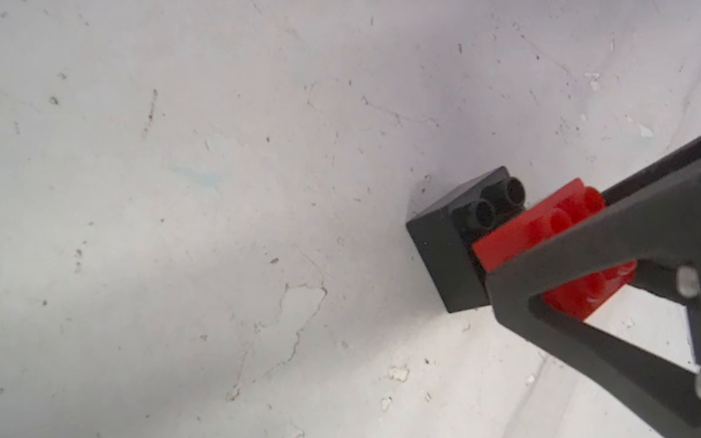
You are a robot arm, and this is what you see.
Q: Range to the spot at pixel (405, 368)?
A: 0.179 metres.
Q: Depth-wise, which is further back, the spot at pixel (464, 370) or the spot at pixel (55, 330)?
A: The spot at pixel (464, 370).
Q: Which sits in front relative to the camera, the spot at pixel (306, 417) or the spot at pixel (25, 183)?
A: The spot at pixel (25, 183).
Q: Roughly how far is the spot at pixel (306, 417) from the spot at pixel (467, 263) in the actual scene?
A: 0.065 metres.
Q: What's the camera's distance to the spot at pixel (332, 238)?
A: 0.176 metres.
